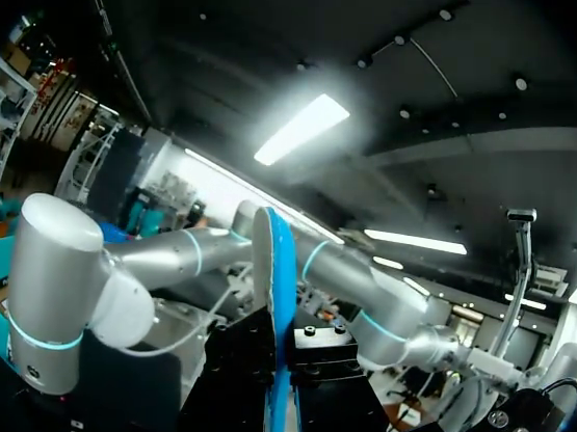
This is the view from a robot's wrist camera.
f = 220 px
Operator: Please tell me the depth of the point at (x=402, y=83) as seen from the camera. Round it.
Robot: Its depth is about 1.7 m.
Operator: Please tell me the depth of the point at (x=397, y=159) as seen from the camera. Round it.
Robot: Its depth is about 2.4 m.
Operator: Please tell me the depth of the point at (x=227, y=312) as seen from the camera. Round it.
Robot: Its depth is about 1.4 m.
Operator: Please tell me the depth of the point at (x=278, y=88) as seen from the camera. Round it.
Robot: Its depth is about 2.6 m.
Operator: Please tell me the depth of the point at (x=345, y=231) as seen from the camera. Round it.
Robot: Its depth is about 5.1 m.
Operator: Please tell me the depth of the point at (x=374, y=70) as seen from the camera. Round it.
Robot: Its depth is about 1.8 m.
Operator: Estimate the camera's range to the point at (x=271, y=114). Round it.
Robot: The depth is 3.2 m.
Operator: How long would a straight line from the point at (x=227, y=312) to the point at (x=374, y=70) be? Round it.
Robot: Somewhere around 2.5 m.
